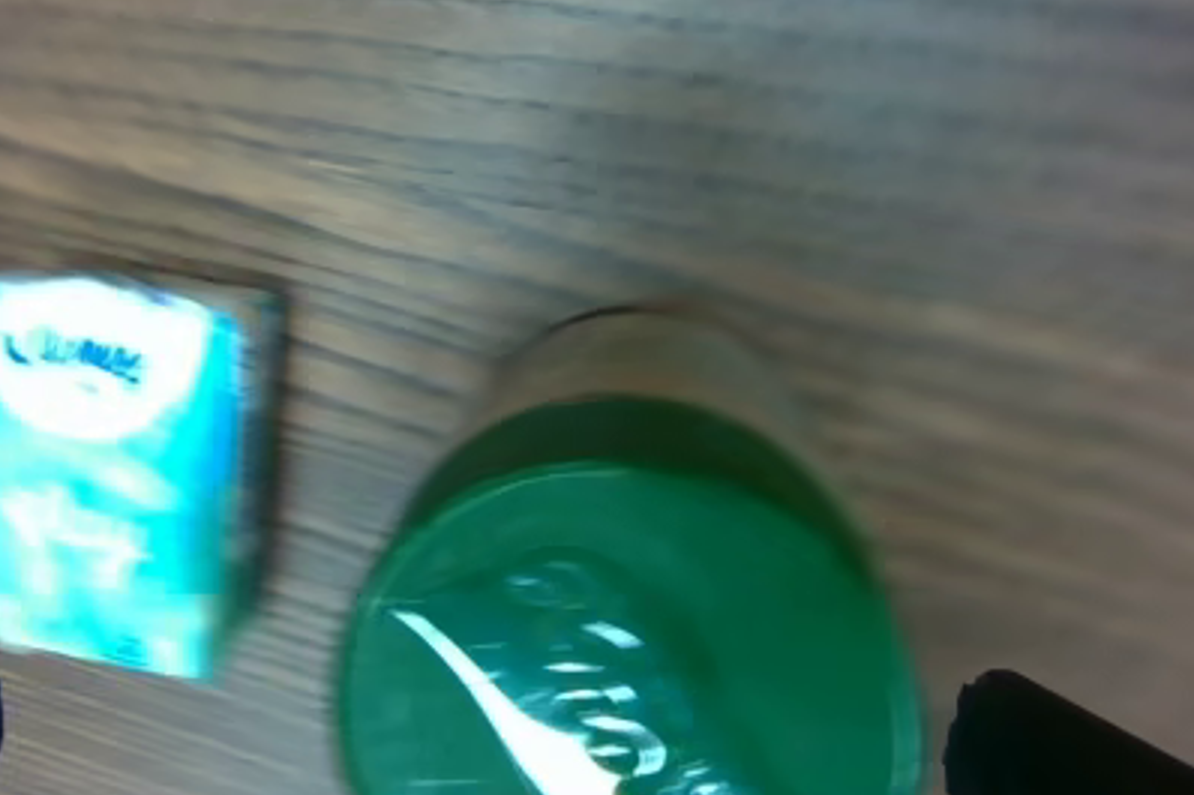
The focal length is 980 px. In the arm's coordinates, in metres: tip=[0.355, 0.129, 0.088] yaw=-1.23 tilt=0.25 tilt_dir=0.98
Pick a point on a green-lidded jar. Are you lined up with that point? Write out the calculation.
Green-lidded jar: at (631, 712)
Going straight down, the gripper lands at: (507, 660)
Gap right in the picture ≈ 0.013 m
Gap up in the picture ≈ -0.005 m
Picture right, in the arm's axes = (cos(yaw), sin(yaw)) = (cos(-1.23), sin(-1.23)) = (0.334, -0.942)
Picture up, in the arm's axes = (-sin(yaw), cos(yaw)) = (0.942, 0.334)
Move = gap right × picture right + gap up × picture up = 0.013 × (0.334, -0.942) + (-0.005) × (0.942, 0.334) = (0.000, -0.014) m
New position = tip + move = (0.355, 0.129) + (0.000, -0.014) = (0.355, 0.115) m
Distance to move = √(0.000² + (-0.014)²) = 0.014 m
Lined up (within 0.02 m)? 0.014 < 0.02, so yes
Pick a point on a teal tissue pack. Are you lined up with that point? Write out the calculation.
Teal tissue pack: at (112, 541)
Going straight down, the gripper lands at: (507, 660)
Gap right in the picture ≈ -0.081 m
Gap up in the picture ≈ -0.017 m, ignoring height (the point only appears above the landing spot because of the viewpoint)
Picture right, in the arm's axes = (cos(yaw), sin(yaw)) = (cos(-1.23), sin(-1.23)) = (0.334, -0.942)
Picture up, in the arm's axes = (-sin(yaw), cos(yaw)) = (0.942, 0.334)
Move = gap right × picture right + gap up × picture up = -0.081 × (0.334, -0.942) + (-0.017) × (0.942, 0.334) = (-0.043, 0.071) m
New position = tip + move = (0.355, 0.129) + (-0.043, 0.071) = (0.312, 0.200) m
Distance to move = √((-0.043)² + 0.071²) = 0.083 m
Lined up (within 0.02 m)? 0.083 ≥ 0.02, so no
